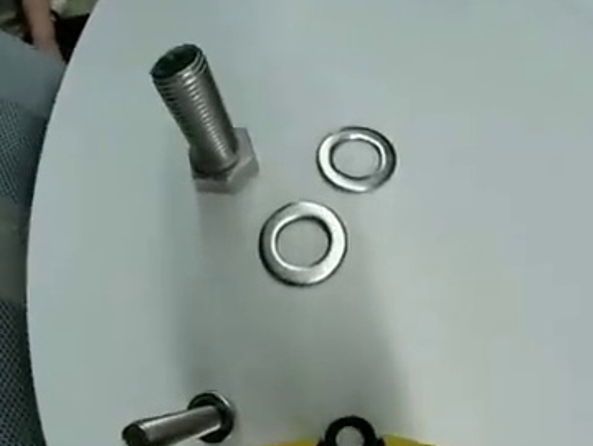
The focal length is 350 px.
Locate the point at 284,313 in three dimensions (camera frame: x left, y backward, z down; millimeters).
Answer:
(5, -136, 36)

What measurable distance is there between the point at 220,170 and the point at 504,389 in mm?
155

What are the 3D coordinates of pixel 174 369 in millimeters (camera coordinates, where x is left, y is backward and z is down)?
(53, -131, 59)

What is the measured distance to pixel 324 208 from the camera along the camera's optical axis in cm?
15.2

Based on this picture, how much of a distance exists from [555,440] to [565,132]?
0.173 m

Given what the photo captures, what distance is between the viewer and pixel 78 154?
0.189 m

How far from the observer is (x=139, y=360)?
0.134 m

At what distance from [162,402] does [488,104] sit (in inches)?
8.83

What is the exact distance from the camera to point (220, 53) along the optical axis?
0.681 feet

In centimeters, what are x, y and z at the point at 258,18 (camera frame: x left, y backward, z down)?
(3.1, -22.1, -14.9)

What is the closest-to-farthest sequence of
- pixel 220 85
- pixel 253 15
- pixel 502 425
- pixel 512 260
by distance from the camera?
pixel 502 425, pixel 512 260, pixel 220 85, pixel 253 15

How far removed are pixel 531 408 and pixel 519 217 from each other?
9.0 centimetres

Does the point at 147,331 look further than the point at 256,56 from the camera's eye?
No

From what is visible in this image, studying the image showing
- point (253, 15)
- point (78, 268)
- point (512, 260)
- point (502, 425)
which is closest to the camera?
point (502, 425)

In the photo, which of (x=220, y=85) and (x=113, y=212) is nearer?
(x=113, y=212)

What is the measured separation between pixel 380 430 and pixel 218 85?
19.7 centimetres

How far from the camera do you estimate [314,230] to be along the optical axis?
5.85 inches

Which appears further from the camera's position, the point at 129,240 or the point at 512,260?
the point at 129,240

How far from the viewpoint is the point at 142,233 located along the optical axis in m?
0.158

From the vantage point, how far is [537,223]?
141mm

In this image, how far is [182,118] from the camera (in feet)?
0.407

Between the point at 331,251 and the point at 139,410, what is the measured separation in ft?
0.358

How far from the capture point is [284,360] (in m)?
0.128
